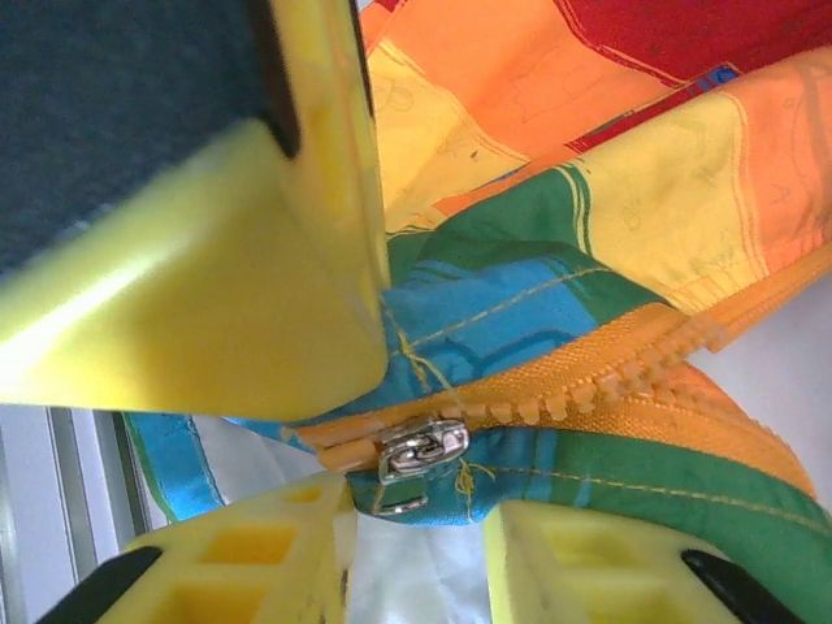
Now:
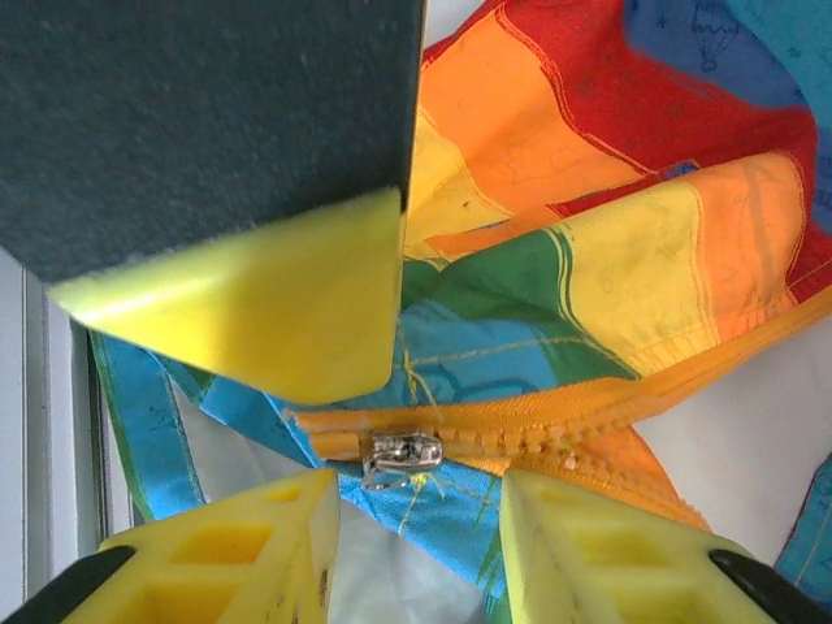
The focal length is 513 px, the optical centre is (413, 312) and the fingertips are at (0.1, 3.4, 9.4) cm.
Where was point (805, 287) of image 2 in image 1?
out of view
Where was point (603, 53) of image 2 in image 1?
out of view
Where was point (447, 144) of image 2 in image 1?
[440, 92]
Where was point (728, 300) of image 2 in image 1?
[779, 224]
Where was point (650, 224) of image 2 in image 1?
[682, 144]
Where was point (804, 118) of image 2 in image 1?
out of view
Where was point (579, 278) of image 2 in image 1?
[598, 217]
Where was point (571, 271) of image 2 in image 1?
[589, 209]
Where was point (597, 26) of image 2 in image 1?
out of view
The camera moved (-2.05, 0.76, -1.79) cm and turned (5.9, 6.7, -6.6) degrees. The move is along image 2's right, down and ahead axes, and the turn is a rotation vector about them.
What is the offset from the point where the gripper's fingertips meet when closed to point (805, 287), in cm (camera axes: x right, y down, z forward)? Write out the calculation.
Match in image 1: out of view, so can't triangulate
Depth by eye: about 20.1 cm
Right of the camera: about 15.6 cm
Down from the camera: about -1.0 cm
From the fingertips = (right, down, depth) - fingertips = (15.6, -1.0, 20.1) - (0.1, 3.4, 9.4) = (15.5, -4.4, 10.7) cm
Between the fingers? no
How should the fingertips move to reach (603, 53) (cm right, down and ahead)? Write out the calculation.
Match in image 1: out of view, so can't triangulate
Depth by eye: about 25.6 cm
Right of the camera = (x - centre x) * depth / focal length = (603 - 413) * 25.6 / 513 = 9.5 cm
Down from the camera = (y - centre y) * depth / focal length = (53 - 312) * 25.6 / 513 = -12.9 cm
From the fingertips = (right, down, depth) - fingertips = (9.5, -12.9, 25.6) - (0.1, 3.4, 9.4) = (9.4, -16.3, 16.2) cm
Between the fingers? no
